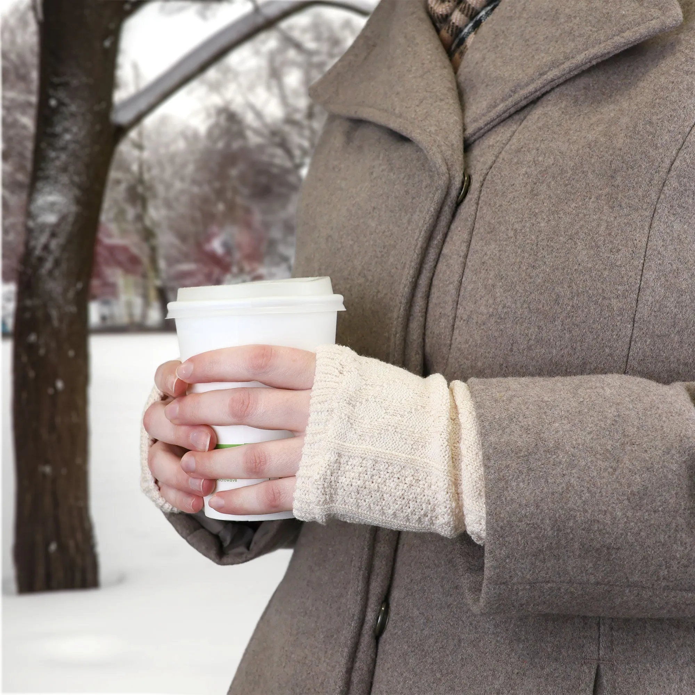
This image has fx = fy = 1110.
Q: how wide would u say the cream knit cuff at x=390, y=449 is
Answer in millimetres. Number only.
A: 91
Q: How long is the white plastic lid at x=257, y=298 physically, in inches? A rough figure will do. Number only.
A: 4
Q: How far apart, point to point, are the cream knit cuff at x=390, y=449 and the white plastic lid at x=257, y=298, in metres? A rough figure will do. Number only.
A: 0.11
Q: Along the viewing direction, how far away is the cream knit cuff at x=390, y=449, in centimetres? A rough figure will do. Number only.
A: 54
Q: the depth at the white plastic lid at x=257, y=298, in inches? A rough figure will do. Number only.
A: 23
